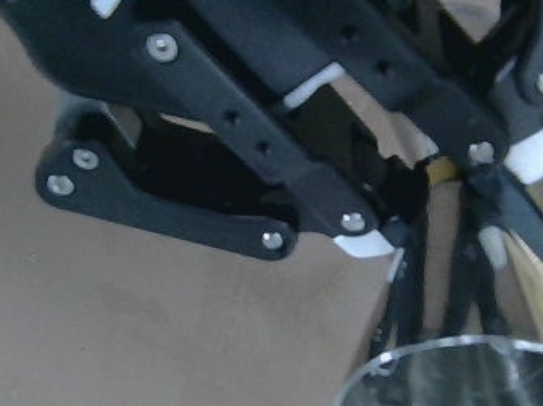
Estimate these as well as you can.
- Estimate the distance between the camera and the surface at <277, 314>. In m, please.
- The depth is 0.47 m.
- How far is the surface at <276, 205> from me, looking through this camera (m)?
- Maybe 0.17 m.
- I'm wondering how far the surface at <13, 287> is from the surface at <363, 324>. In m, please.
- Somewhere around 0.26 m.
- the depth at the surface at <153, 100> (m)?
- About 0.15 m from the camera.
- When you look at this photo, can you tell me which of the two, the surface at <384, 219> or the surface at <13, 287>, is positioned farther away from the camera that took it?
- The surface at <13, 287> is more distant.
- Pick the farther one: the surface at <363, 324> or the surface at <426, 227>.
- The surface at <363, 324>, by depth.
- Find the real distance, not the image one, between the surface at <153, 100> and the surface at <277, 314>. In m, please.
- Around 0.34 m.
